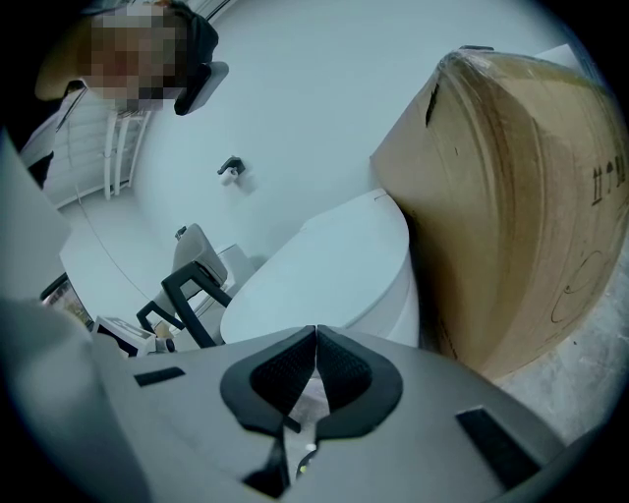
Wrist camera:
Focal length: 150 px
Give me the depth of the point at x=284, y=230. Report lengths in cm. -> 104.4 centimeters
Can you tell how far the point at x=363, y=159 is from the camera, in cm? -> 70.1 centimeters
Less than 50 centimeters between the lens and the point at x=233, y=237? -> nope
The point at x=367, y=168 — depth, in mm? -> 720 millimeters
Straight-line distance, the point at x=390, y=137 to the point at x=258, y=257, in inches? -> 48.6 inches
